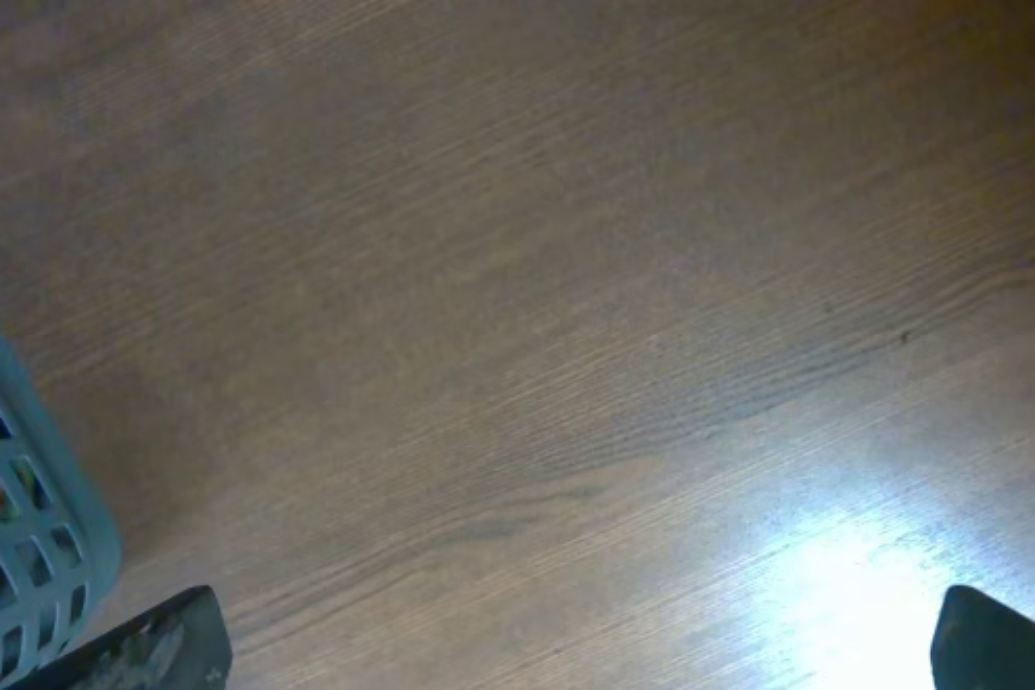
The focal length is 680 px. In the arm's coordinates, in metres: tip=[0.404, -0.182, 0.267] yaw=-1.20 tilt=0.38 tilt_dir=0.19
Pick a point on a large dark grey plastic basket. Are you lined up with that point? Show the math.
Large dark grey plastic basket: at (30, 613)
Where the gripper would land: (553, 408)
Error right in the image ≈ -0.214 m
Error up in the image ≈ -0.075 m
Image right, in the arm's axes = (cos(yaw), sin(yaw)) = (cos(-1.20), sin(-1.20)) = (0.362, -0.932)
Image up, in the arm's axes = (-sin(yaw), cos(yaw)) = (0.932, 0.362)
Move = error right × image right + error up × image up = -0.214 × (0.362, -0.932) + (-0.075) × (0.932, 0.362) = (-0.147, 0.172) m
Goal = tip + move = (0.404, -0.182) + (-0.147, 0.172) = (0.257, -0.010) m
Distance to move = √((-0.147)² + 0.172²) = 0.226 m
Lined up (within 0.02 m)? 0.226 ≥ 0.02, so no
